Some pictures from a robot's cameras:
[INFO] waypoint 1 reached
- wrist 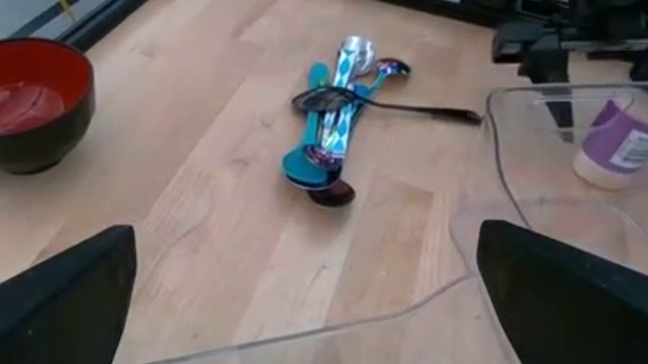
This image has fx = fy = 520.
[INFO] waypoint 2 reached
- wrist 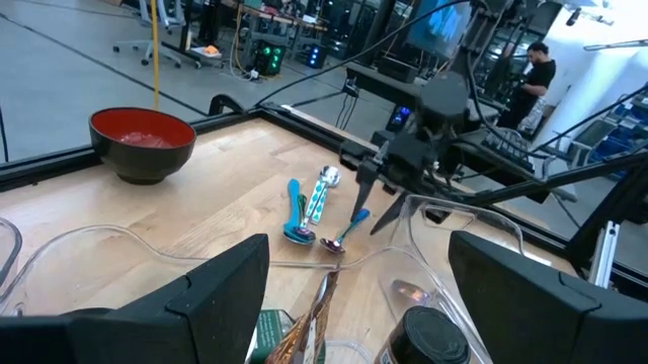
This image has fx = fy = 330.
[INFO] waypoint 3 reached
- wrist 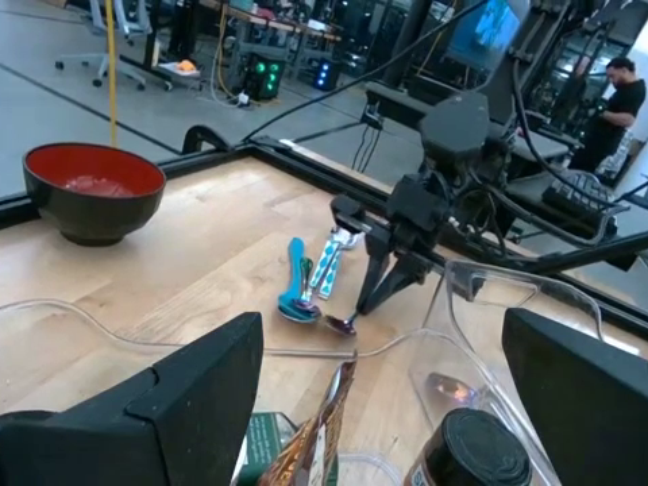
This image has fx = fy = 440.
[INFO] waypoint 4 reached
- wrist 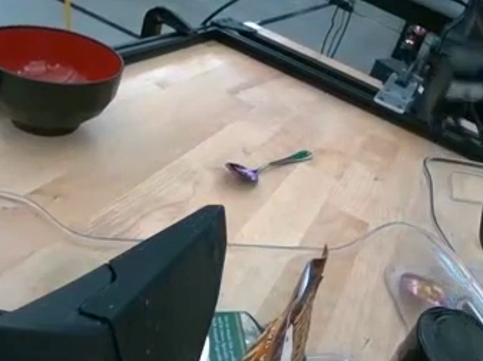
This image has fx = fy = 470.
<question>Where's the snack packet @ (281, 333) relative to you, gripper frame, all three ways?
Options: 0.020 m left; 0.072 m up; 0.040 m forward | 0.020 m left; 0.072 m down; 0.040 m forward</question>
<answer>0.020 m left; 0.072 m down; 0.040 m forward</answer>
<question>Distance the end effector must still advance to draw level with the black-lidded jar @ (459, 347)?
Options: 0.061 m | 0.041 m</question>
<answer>0.061 m</answer>
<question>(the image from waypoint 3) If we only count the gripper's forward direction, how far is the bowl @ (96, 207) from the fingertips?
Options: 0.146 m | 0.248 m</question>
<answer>0.248 m</answer>
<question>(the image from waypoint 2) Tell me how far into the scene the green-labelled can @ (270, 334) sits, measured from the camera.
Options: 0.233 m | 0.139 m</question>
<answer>0.233 m</answer>
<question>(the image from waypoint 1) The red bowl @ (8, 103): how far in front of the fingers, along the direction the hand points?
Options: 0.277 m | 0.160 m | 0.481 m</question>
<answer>0.277 m</answer>
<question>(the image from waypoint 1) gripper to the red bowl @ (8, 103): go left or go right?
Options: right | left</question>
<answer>left</answer>
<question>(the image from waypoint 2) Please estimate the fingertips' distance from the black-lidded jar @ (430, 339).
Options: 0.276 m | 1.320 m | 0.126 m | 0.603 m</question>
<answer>0.126 m</answer>
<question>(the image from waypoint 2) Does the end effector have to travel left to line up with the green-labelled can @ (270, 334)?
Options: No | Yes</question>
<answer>Yes</answer>
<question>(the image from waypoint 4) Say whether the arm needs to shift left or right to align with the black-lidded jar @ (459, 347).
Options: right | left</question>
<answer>right</answer>
